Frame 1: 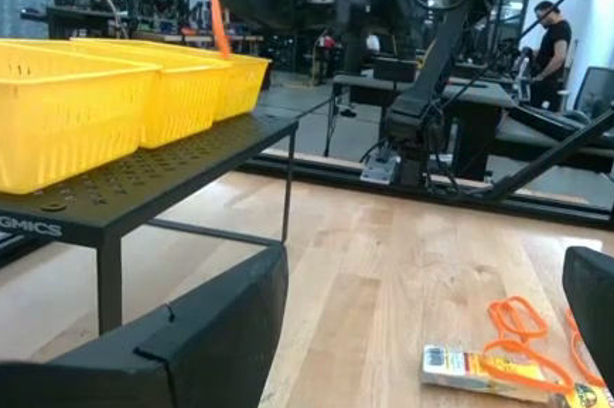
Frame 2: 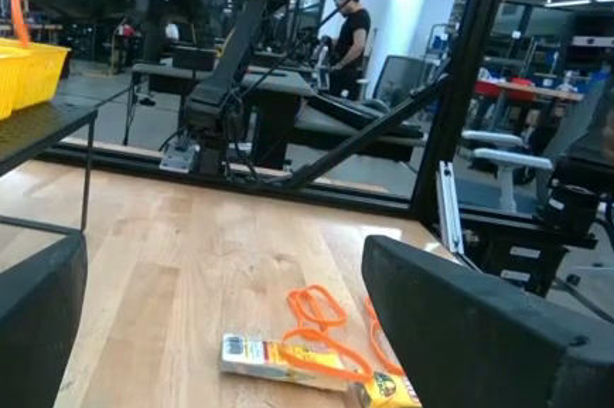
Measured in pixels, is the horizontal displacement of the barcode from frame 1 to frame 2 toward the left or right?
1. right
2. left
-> 2. left
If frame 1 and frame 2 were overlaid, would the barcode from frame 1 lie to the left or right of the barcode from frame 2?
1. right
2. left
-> 1. right
